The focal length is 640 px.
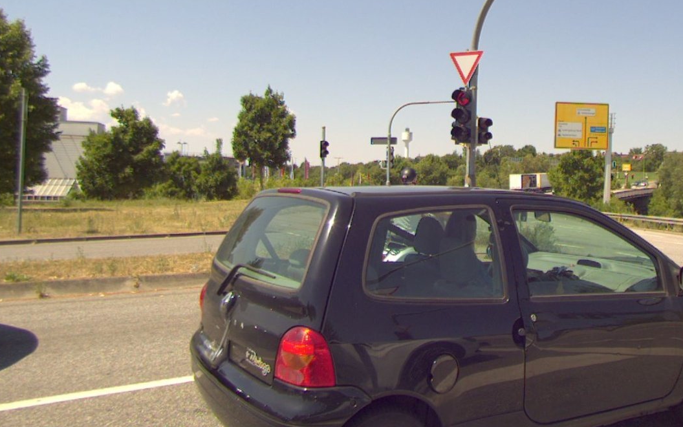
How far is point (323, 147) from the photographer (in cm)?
2257

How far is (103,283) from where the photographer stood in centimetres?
811

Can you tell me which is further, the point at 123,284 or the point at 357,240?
the point at 123,284

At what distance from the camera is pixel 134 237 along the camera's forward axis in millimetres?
15041

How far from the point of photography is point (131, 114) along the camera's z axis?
4387 centimetres

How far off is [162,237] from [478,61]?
8.12 metres

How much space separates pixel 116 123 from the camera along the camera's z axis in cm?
4295

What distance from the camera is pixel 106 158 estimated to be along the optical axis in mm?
42816

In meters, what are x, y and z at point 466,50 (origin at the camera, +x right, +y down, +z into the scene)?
(2.78, -3.46, 13.69)

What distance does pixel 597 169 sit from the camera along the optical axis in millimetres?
56607

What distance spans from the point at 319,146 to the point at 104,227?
845 cm

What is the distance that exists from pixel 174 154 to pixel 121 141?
968 inches

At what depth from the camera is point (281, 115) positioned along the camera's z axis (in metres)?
46.0

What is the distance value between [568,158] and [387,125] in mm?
32158

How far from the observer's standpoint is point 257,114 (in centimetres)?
4564

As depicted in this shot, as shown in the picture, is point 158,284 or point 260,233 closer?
point 260,233

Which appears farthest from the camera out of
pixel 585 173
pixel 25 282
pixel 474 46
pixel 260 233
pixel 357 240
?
pixel 585 173

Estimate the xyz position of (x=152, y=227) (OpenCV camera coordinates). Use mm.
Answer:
(-4643, 302, 16825)

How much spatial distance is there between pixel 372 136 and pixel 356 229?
103 feet

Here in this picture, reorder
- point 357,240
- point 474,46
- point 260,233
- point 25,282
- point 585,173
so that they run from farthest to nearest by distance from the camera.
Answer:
point 585,173 → point 474,46 → point 25,282 → point 260,233 → point 357,240

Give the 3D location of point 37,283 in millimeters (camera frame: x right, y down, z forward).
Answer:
(-3357, 739, 7737)

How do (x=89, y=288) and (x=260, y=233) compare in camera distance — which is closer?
(x=260, y=233)

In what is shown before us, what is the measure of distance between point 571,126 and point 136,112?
31.5 m
